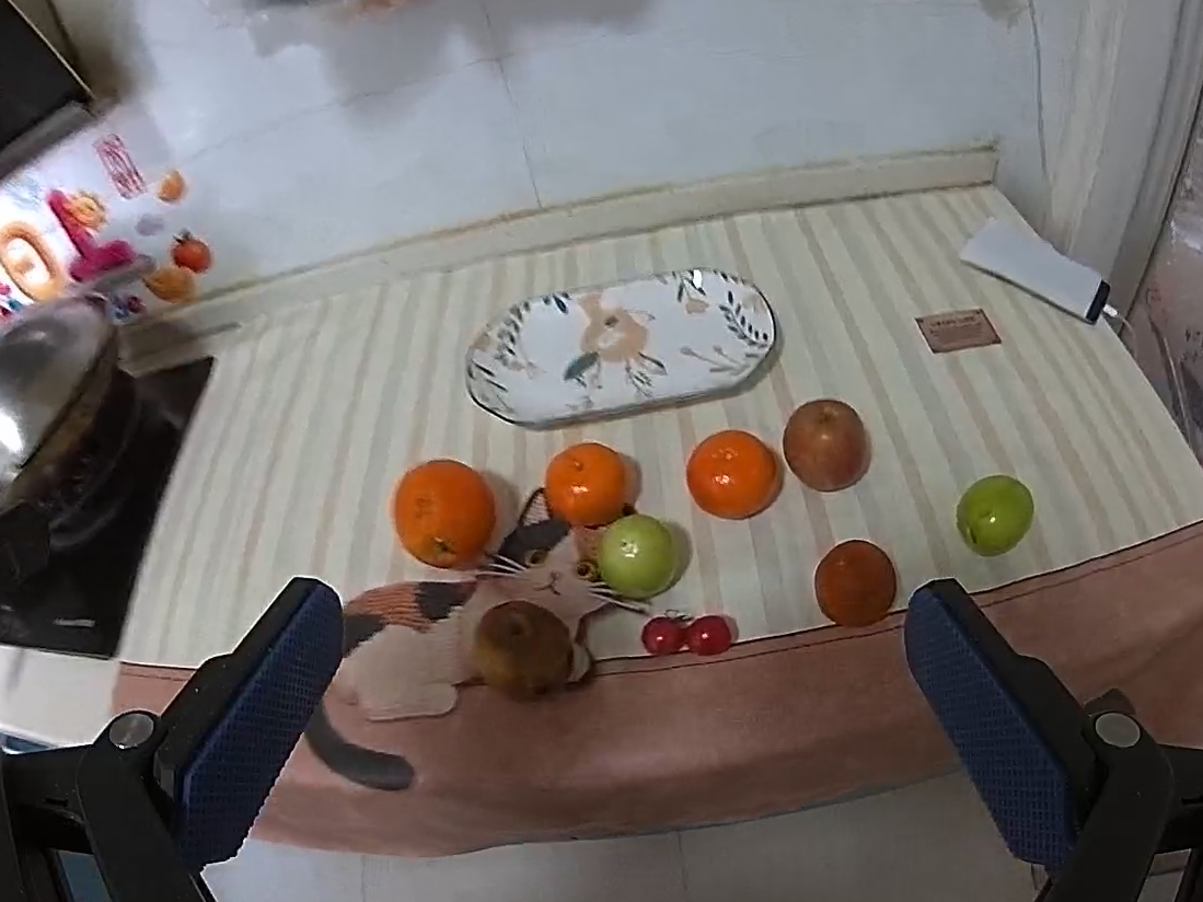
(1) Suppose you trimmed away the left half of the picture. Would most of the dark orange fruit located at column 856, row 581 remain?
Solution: yes
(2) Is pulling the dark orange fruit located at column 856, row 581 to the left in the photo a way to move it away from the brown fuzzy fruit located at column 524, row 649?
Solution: no
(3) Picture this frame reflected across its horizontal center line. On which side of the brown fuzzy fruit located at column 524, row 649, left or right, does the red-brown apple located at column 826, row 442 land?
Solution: right
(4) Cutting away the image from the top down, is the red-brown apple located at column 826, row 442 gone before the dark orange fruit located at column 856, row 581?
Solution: yes
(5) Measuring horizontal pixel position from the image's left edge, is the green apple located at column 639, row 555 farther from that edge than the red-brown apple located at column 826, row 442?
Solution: no
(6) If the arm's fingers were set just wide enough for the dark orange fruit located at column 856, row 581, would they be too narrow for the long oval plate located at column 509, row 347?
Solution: yes
